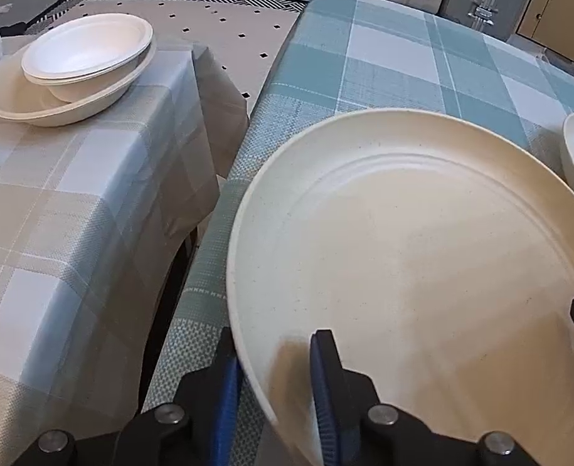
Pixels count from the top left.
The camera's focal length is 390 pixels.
Q: Need depth of point x=14, y=355 from the camera. (Unit: cm) Number only.
A: 23.3
Q: Need depth of point x=177, y=360 from the camera. (Unit: cm) Number only.
A: 15.4
Q: Need depth of point x=185, y=460 from the camera. (Unit: cm) Number only.
A: 6.7
